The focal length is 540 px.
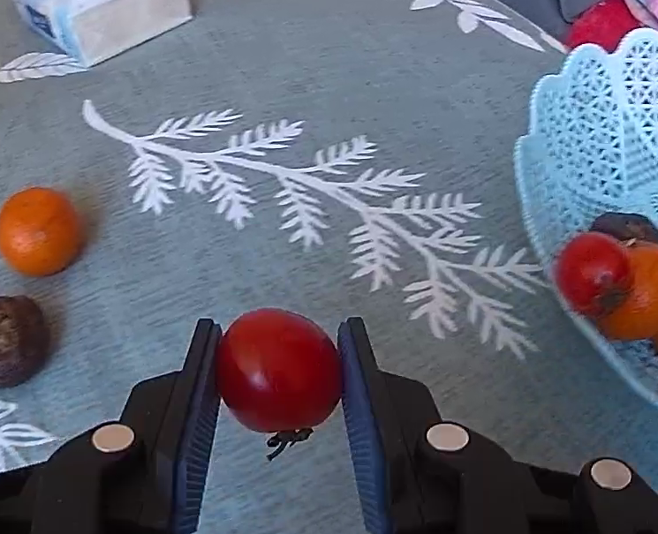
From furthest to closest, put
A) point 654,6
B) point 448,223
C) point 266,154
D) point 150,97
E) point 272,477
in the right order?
1. point 654,6
2. point 150,97
3. point 266,154
4. point 448,223
5. point 272,477

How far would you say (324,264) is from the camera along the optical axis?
229 millimetres

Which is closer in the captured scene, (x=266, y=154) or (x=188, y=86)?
(x=266, y=154)

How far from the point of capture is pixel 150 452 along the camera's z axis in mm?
78

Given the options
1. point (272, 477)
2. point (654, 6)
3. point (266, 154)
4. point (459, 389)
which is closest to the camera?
point (272, 477)

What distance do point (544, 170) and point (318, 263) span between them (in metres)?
0.106

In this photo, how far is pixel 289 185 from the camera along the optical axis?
258 millimetres

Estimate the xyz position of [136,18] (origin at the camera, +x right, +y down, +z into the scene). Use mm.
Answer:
(-129, -166, 324)

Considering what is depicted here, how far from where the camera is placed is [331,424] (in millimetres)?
184

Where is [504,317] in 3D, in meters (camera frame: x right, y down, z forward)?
(0.072, 0.022, 0.214)

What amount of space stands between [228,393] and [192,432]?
0.027 m

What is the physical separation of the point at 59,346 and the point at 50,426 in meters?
0.036

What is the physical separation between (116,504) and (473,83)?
0.998 ft

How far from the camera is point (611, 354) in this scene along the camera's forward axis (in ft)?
0.494

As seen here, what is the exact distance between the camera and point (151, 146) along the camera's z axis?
0.270 m

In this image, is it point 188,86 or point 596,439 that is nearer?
point 596,439

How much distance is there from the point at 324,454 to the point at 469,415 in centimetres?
5.3

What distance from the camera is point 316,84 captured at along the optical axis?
12.27 inches

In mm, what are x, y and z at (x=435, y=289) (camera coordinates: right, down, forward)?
(44, 10, 222)

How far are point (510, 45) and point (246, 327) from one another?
305mm

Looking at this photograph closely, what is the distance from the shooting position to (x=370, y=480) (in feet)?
0.267

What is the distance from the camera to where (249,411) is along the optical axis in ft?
0.365

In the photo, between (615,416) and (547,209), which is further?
(547,209)
